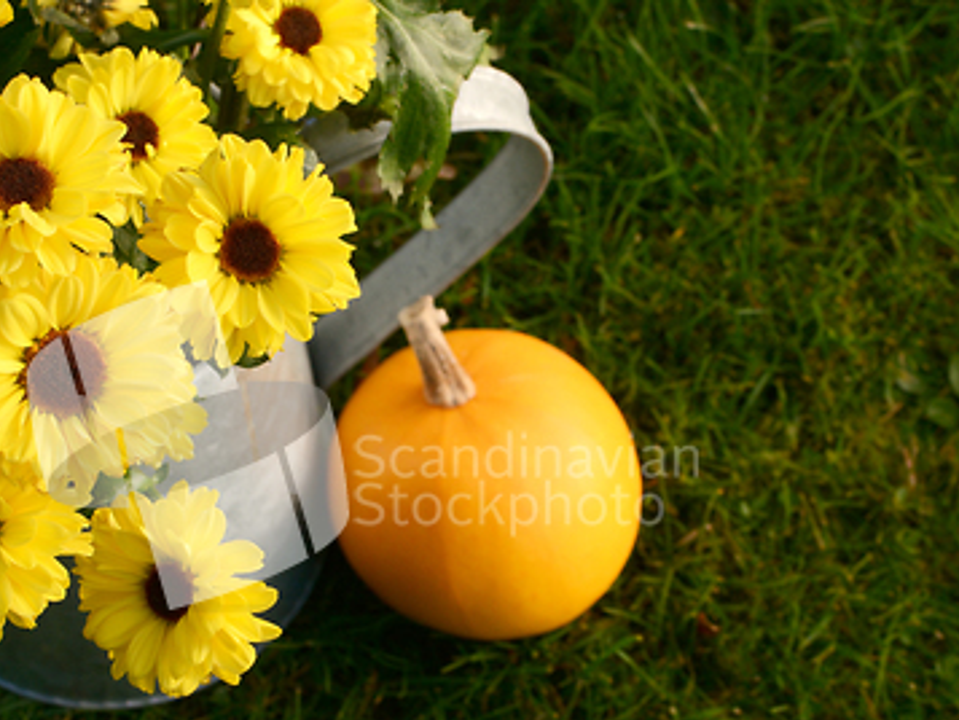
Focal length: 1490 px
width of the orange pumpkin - 140 mm
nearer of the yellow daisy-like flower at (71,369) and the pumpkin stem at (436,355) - the yellow daisy-like flower
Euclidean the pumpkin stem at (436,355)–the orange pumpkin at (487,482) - 61 mm
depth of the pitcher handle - 675 mm
